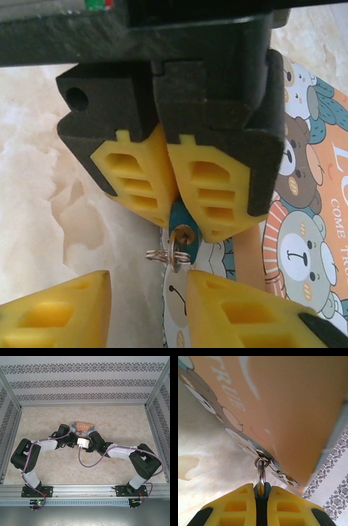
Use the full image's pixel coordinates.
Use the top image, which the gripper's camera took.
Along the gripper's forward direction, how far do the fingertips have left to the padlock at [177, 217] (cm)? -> approximately 1.5 cm
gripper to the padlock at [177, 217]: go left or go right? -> right
